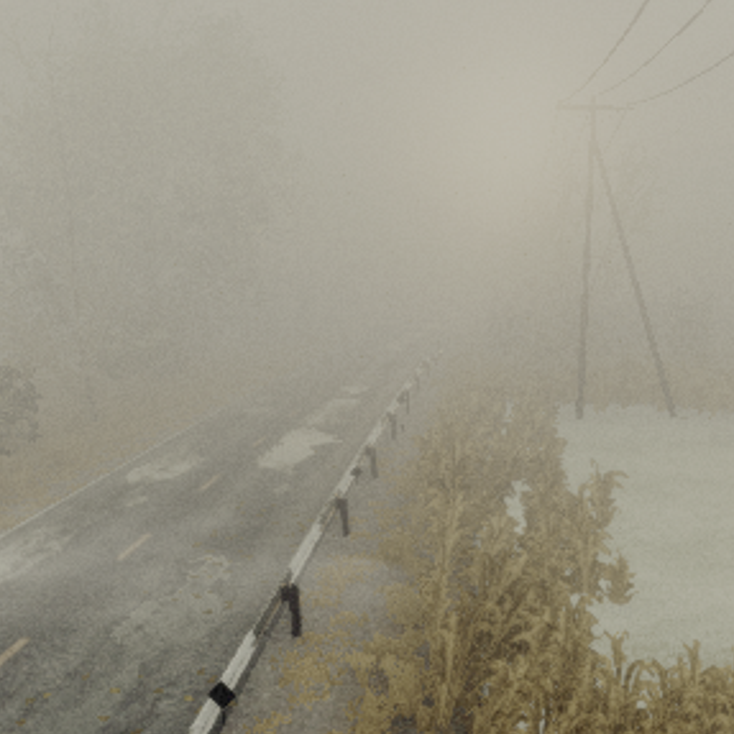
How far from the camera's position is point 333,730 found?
11.2 metres

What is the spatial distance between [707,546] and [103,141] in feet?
108

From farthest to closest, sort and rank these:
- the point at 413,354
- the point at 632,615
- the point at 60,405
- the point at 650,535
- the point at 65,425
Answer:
the point at 413,354 > the point at 60,405 > the point at 65,425 > the point at 650,535 > the point at 632,615

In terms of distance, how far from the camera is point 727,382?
106 ft

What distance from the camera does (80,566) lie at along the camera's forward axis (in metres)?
17.7

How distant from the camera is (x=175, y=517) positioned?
20.6 meters

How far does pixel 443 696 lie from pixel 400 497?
35.7 ft

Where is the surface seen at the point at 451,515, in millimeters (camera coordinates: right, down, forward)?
(1729, 2875, 15756)

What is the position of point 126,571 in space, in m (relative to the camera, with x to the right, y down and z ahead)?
(-4.57, 4.05, 17.21)

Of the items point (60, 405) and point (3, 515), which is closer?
point (3, 515)

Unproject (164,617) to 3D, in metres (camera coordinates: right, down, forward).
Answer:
(-3.33, 4.33, 14.92)

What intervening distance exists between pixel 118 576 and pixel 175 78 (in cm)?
2858

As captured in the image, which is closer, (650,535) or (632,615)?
(632,615)

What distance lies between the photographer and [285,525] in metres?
19.6

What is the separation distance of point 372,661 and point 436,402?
2387cm

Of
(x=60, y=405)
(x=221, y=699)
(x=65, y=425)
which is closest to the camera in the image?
(x=221, y=699)

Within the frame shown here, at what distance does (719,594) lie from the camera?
618 inches

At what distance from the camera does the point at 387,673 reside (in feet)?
38.9

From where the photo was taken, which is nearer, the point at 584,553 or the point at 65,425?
the point at 584,553

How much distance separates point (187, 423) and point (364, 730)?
927 inches

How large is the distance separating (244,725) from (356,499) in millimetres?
10604
